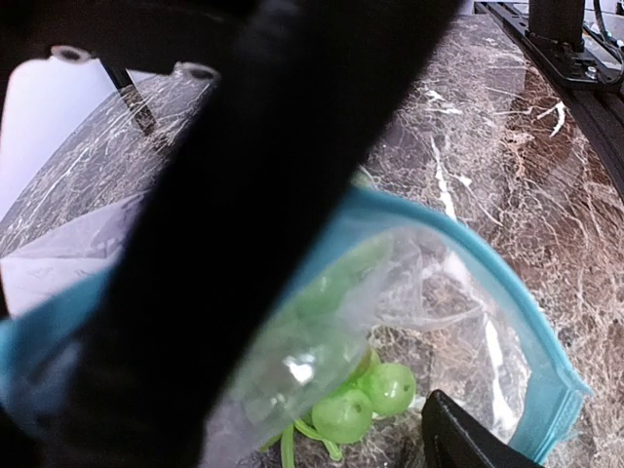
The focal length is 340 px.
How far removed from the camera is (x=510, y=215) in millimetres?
152

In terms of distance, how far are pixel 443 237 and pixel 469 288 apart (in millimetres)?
29

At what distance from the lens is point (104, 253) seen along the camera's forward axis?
0.740 ft

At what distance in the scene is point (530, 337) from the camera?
0.11 meters

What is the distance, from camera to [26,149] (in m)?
0.43

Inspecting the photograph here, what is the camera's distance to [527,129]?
7.38 inches

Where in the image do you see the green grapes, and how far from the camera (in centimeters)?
[375,398], 10.3 centimeters

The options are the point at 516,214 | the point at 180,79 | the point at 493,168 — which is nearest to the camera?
the point at 516,214

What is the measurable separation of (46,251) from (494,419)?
0.36 metres

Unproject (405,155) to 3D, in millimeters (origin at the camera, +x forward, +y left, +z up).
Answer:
(202, -64, 51)

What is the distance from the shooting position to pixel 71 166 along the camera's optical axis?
38.0 cm

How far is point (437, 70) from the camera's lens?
26.5cm

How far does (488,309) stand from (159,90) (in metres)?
0.52

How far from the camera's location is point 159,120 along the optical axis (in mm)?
362

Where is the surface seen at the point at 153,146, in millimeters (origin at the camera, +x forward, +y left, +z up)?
(318, 157, 93)

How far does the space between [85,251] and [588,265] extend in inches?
13.33

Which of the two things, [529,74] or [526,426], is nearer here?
[526,426]

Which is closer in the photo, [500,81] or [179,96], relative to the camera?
[500,81]
